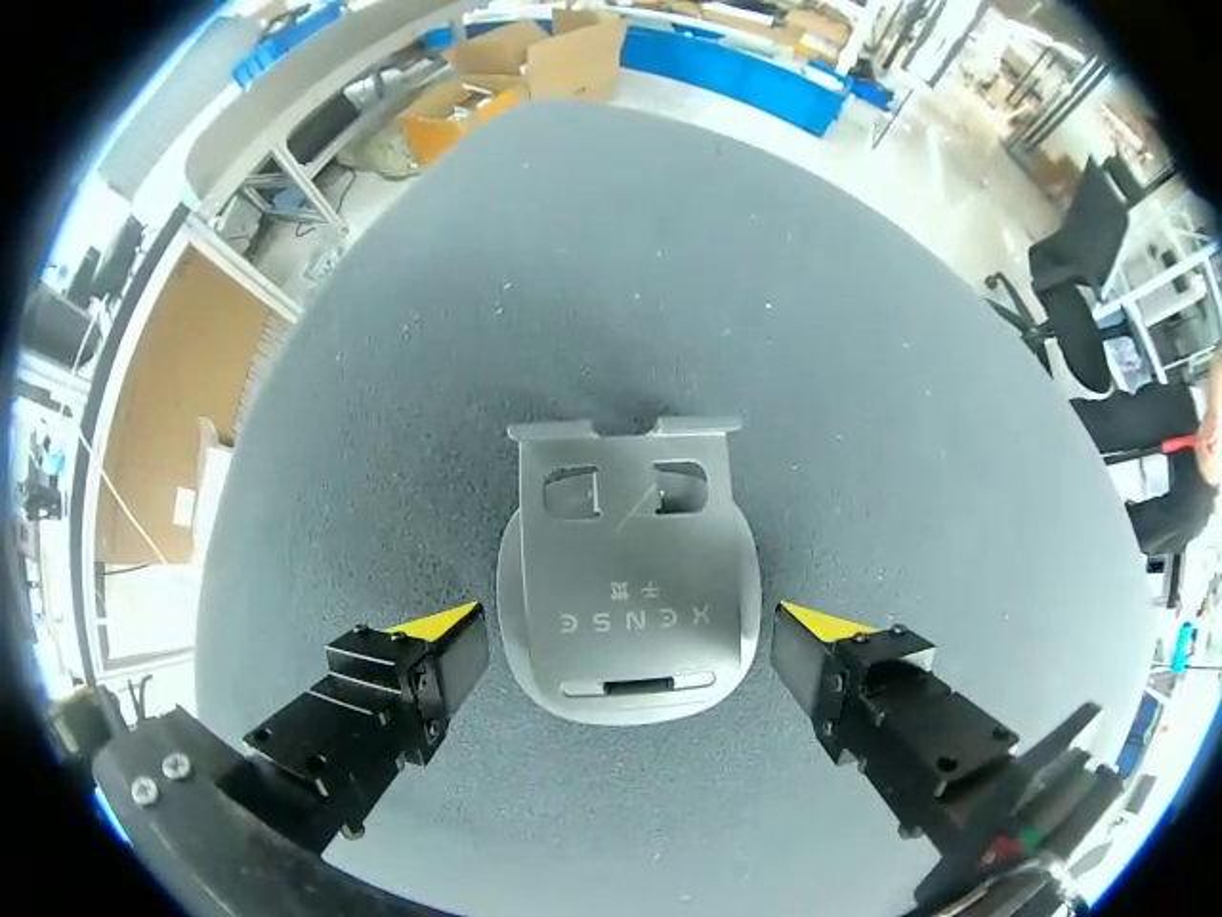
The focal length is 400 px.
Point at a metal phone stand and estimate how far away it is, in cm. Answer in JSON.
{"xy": [627, 610], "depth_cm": 10.3}
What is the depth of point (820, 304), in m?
0.146
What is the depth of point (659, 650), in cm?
10.2
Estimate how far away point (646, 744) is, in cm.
11.8
